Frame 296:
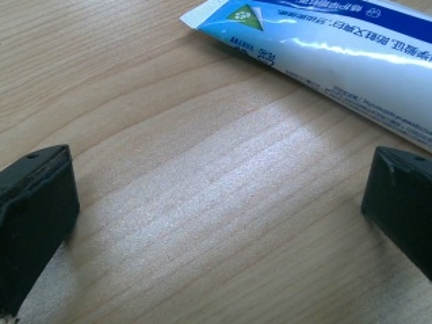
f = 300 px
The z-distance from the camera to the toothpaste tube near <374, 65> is 9.6 cm.
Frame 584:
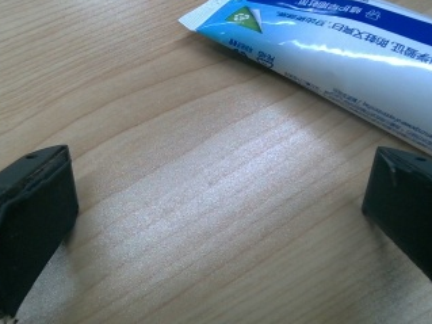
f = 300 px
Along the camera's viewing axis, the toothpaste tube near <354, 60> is 9.7 cm out.
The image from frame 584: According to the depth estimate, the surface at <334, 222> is 9.9 cm from the camera.
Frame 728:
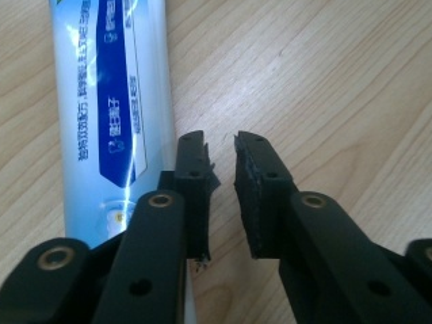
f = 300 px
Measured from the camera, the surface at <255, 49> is 14.0 cm away.
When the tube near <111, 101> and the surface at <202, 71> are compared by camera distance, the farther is the surface at <202, 71>.
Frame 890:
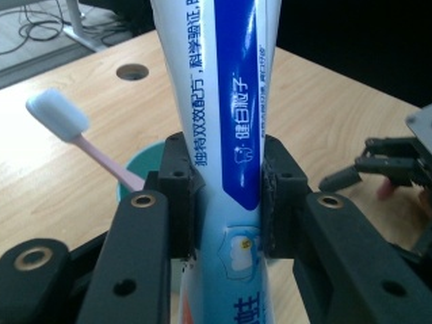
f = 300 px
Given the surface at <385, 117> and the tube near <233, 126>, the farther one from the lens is the surface at <385, 117>.
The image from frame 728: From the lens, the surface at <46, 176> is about 12.0 cm away.
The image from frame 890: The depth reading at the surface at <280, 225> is 8.4 cm.
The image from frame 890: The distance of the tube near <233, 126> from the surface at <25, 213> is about 26.1 cm.
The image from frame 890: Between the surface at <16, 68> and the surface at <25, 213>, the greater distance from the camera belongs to the surface at <16, 68>.
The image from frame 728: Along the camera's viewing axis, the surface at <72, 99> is 10.5 cm out.
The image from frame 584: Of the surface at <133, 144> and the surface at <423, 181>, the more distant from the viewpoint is the surface at <133, 144>.
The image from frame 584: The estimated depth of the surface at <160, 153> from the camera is 10.4 cm.
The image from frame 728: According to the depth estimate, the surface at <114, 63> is 10.7 cm from the camera.
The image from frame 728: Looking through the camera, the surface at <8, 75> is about 13.1 cm away.
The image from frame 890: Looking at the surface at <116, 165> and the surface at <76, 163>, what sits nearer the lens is the surface at <116, 165>.
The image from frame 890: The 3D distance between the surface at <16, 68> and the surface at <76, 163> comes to 138.3 cm.
